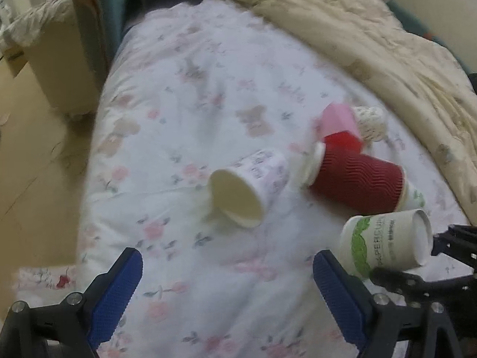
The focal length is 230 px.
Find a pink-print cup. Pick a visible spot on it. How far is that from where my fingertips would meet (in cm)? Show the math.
Where the fingertips would meet: pixel (226, 248), depth ≈ 13.1 cm
Pink-print cup: pixel (244, 188), depth ≈ 20.7 cm
Forward = object depth - fingertip depth = 20.7 - 13.1 = 7.6 cm
Right of the fingertips ≈ 1.7 cm
Down from the fingertips ≈ -3.6 cm
Total distance = √(forward² + right² + down²) = √(7.6² + 1.7² + (-3.6)²) = 8.6 cm
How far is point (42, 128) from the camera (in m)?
0.794
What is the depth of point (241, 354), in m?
0.181
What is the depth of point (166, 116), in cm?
29.5
